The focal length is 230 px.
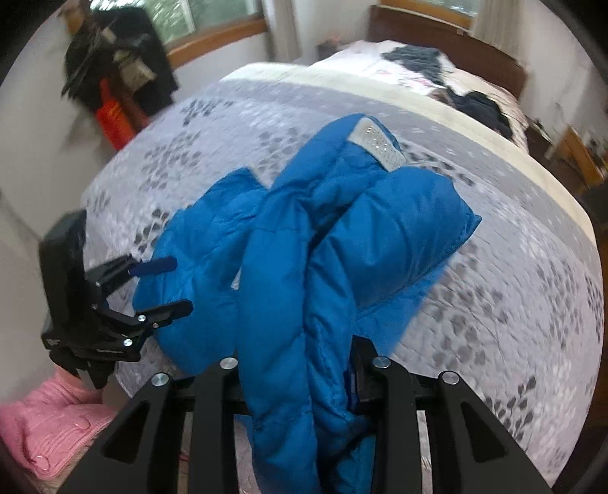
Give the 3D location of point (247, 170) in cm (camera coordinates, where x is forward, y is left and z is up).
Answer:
(31.5, 8.1, 12.9)

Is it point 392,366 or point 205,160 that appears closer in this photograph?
point 392,366

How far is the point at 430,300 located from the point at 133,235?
1.626 feet

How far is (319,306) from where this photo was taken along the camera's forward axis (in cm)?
8.7

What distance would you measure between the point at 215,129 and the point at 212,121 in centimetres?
4.7

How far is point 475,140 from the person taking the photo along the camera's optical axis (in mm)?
412

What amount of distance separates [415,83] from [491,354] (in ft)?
5.980

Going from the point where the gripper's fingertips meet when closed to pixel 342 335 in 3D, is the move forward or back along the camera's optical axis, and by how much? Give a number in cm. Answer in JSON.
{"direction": "back", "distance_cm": 4.5}

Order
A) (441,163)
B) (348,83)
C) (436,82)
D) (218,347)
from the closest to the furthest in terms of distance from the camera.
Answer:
(218,347)
(441,163)
(348,83)
(436,82)

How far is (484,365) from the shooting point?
0.222 meters

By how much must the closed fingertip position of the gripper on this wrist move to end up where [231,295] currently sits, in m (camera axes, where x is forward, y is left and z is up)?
(0.101, 0.075, -0.001)

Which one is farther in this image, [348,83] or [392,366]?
[348,83]

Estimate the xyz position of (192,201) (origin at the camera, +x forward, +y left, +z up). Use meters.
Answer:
(0.364, 0.192, 0.101)

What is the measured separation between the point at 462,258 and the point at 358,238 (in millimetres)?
288

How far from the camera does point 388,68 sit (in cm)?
131.6

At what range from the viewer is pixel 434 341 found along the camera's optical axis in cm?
24.7

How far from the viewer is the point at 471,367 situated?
0.224 metres

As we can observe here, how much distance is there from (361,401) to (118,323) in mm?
190

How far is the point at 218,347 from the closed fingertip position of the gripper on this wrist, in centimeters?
12.9

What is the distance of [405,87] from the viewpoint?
3.830 feet

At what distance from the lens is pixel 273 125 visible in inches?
17.47

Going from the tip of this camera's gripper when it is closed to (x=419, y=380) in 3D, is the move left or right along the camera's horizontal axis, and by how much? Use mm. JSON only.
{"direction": "right", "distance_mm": 43}

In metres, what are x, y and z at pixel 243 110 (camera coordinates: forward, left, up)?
(0.488, 0.152, 0.376)

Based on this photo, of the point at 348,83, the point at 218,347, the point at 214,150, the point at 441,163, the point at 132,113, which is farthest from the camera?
the point at 132,113

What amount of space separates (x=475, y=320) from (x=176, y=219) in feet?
1.439

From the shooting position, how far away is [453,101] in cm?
69.0

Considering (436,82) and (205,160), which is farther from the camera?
(436,82)
